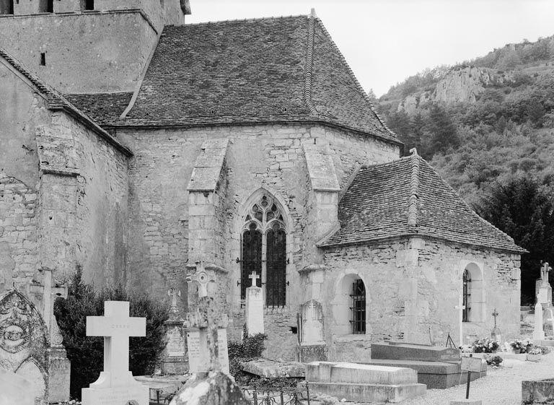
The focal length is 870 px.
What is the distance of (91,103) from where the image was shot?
25.0m

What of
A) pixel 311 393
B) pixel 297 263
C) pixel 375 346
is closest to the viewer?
pixel 311 393

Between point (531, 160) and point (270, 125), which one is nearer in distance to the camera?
point (270, 125)

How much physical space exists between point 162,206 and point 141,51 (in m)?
4.94

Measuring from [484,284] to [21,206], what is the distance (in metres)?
11.4

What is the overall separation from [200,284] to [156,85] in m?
10.2

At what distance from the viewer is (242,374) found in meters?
16.2

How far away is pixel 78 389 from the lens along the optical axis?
16.0 meters

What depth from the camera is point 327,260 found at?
22.2m

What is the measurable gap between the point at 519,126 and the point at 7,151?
5300cm

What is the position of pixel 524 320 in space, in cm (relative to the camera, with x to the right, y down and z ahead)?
(831, 394, 2920)

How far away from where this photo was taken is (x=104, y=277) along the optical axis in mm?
21938

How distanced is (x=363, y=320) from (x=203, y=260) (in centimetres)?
432

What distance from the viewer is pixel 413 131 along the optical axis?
6669cm

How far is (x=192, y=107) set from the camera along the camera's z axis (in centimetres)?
2436

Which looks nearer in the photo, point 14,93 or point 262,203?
point 14,93

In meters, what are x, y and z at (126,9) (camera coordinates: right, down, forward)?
(-4.48, -5.76, 25.94)

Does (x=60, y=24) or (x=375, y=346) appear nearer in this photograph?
(x=375, y=346)

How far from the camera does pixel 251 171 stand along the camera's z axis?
23.9 m

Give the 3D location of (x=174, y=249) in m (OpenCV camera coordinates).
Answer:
(-2.80, 1.28, 23.84)

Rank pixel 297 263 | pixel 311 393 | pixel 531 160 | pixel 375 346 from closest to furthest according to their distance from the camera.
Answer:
pixel 311 393, pixel 375 346, pixel 297 263, pixel 531 160

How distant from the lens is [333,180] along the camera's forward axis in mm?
22797

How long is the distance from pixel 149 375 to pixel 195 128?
336 inches
